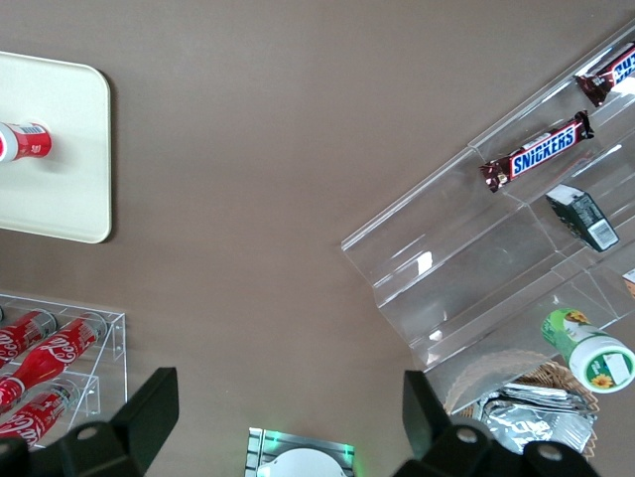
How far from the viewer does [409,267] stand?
1.958ft

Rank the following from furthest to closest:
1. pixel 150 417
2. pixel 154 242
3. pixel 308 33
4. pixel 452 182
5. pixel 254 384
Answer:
pixel 254 384 → pixel 154 242 → pixel 452 182 → pixel 308 33 → pixel 150 417

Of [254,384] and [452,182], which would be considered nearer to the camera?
[452,182]

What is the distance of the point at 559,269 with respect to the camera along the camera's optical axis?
1.919 feet

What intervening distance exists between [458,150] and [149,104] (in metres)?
0.439

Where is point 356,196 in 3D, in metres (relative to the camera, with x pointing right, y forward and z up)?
(0.048, 0.577, 0.057)

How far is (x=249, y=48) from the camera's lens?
1.729 ft

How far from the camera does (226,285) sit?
2.087ft

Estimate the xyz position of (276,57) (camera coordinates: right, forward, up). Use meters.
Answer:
(-0.063, 0.527, 0.238)

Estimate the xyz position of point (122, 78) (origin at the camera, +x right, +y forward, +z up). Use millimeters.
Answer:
(-278, 549, 218)

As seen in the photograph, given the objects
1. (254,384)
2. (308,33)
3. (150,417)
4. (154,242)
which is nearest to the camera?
(150,417)

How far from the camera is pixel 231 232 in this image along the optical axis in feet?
1.990

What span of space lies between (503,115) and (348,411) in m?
0.540

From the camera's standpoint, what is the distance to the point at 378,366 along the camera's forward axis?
2.178 feet

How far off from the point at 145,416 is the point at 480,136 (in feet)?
1.759

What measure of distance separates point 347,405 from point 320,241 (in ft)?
1.015

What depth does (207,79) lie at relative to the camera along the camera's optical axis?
543 millimetres

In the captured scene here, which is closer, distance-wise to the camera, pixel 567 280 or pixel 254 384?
pixel 567 280

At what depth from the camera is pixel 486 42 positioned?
0.509 meters

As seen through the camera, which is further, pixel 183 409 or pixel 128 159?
pixel 183 409

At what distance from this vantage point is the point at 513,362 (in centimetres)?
55.3

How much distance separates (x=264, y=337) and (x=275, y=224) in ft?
0.661

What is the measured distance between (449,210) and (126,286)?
53.0 cm
